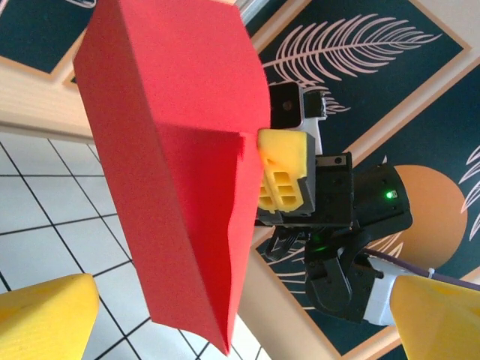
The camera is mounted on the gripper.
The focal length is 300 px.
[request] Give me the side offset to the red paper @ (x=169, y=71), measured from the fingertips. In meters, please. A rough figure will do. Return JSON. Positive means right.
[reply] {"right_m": -0.03}
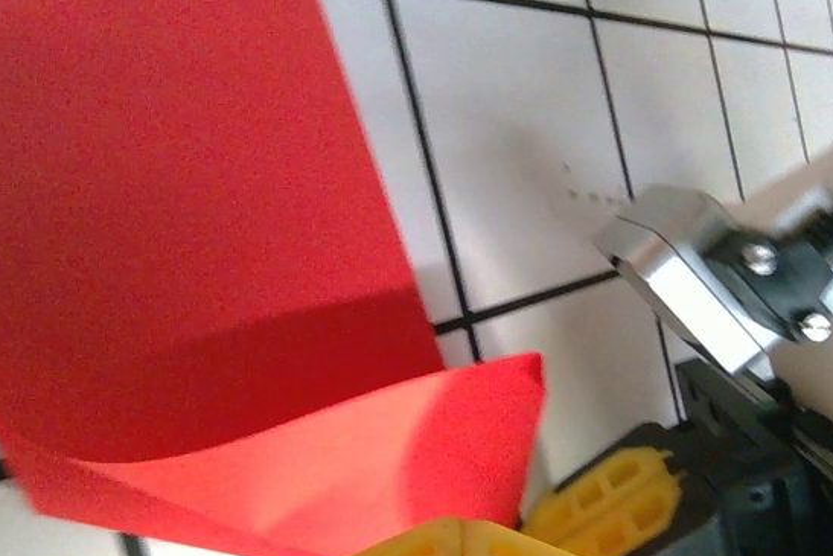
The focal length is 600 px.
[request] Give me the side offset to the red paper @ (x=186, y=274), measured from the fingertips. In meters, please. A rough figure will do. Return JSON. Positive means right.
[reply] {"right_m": -0.06}
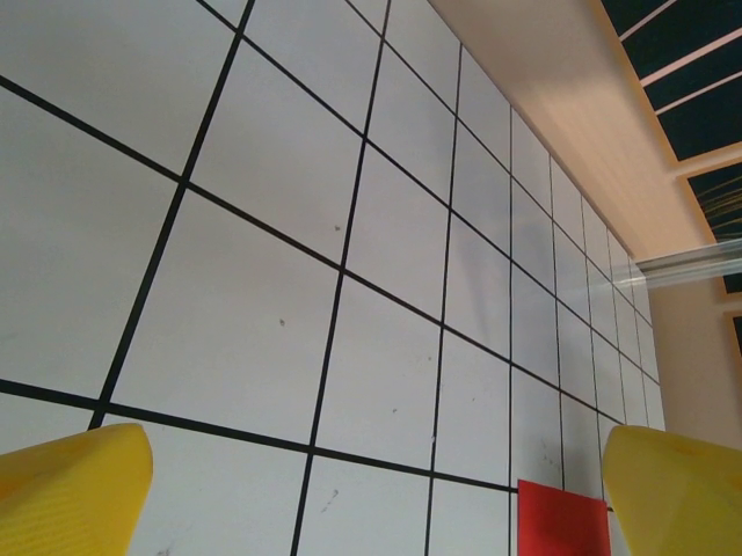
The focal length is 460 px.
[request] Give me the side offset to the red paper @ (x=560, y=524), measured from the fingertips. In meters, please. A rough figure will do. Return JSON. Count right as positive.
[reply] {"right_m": 0.16}
